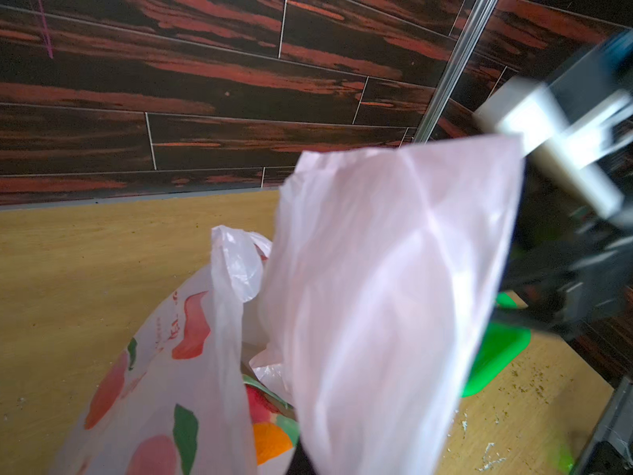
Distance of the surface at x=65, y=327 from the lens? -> 36.1 centimetres.
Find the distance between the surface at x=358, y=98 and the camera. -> 64.9 centimetres.
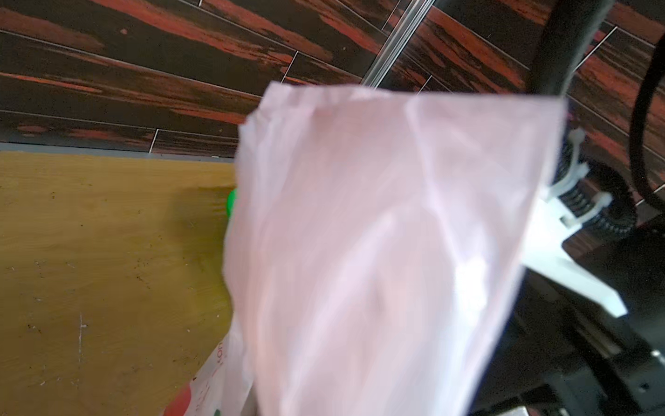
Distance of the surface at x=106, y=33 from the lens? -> 41.1 centimetres.
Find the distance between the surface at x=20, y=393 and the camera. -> 26.3 centimetres.
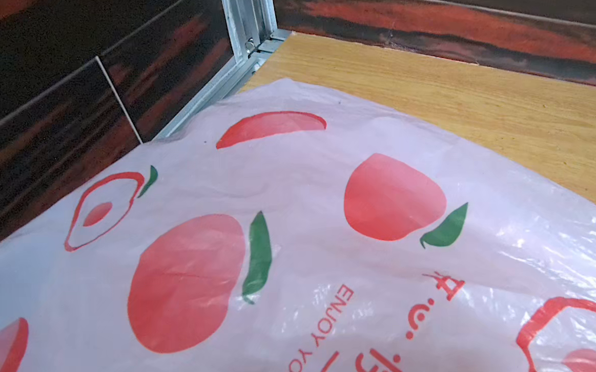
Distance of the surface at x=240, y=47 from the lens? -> 45.8 centimetres.
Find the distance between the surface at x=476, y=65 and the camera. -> 34.0 centimetres.
